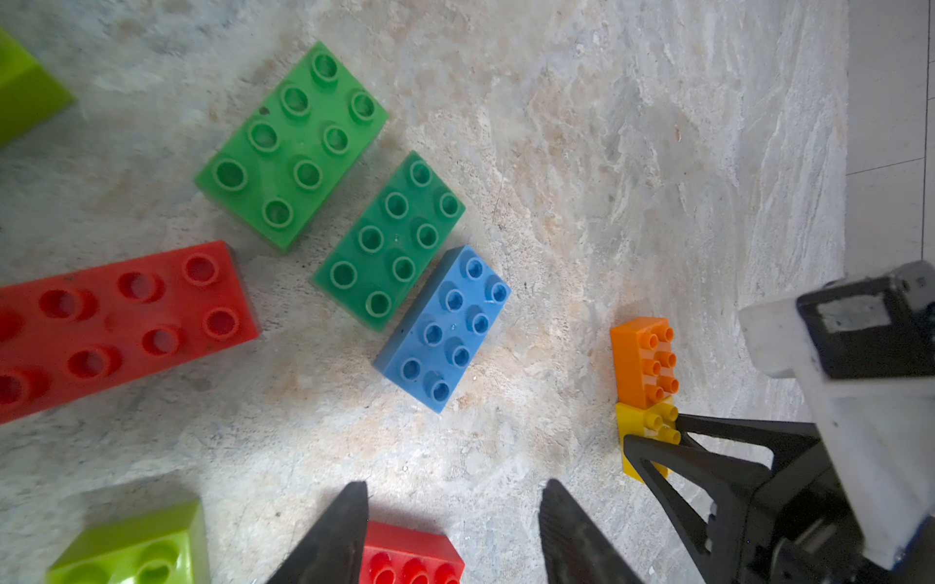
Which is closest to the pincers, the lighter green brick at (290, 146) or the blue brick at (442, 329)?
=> The blue brick.
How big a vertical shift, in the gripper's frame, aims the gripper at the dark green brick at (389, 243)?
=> Up 5.2cm.
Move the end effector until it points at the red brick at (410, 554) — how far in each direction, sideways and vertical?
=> Left 1.8cm, then down 5.9cm.
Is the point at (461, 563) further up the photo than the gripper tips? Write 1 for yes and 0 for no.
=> 0.
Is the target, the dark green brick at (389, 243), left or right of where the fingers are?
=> Left.
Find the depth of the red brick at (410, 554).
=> 13.5cm.
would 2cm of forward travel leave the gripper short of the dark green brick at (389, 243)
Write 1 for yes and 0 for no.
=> 1
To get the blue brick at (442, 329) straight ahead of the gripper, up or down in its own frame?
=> Up.
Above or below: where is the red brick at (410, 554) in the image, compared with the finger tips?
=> Below.
